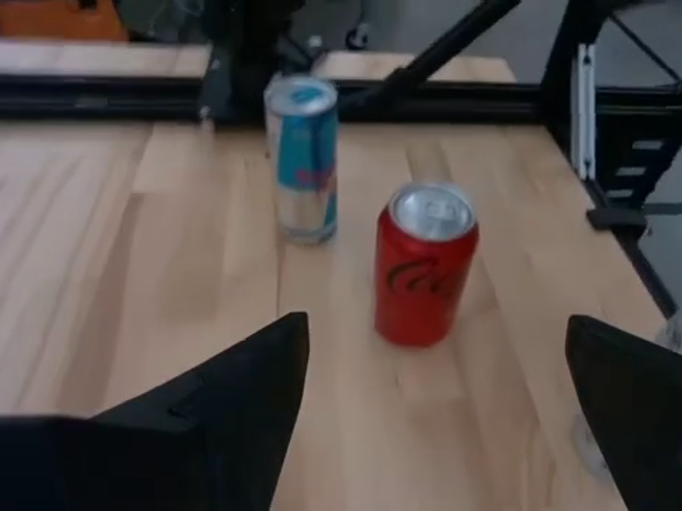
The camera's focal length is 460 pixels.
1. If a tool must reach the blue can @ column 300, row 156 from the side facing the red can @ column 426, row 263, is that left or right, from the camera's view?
right
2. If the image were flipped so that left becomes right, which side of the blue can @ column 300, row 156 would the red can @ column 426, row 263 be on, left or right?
left
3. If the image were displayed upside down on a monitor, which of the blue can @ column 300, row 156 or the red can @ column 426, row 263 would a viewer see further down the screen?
the blue can
